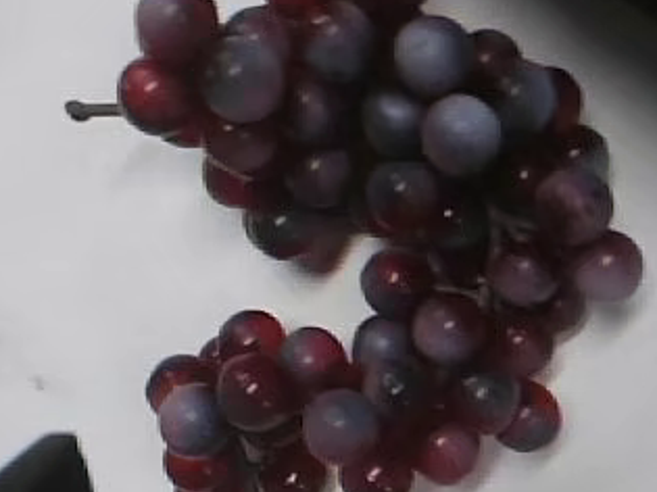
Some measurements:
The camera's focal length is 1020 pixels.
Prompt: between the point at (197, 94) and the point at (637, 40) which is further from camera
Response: the point at (637, 40)

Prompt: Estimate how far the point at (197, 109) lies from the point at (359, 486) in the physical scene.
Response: 3.8 in

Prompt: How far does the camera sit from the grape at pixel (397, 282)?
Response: 10.0 in

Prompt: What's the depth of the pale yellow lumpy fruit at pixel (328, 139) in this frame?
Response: no pale yellow lumpy fruit in this image

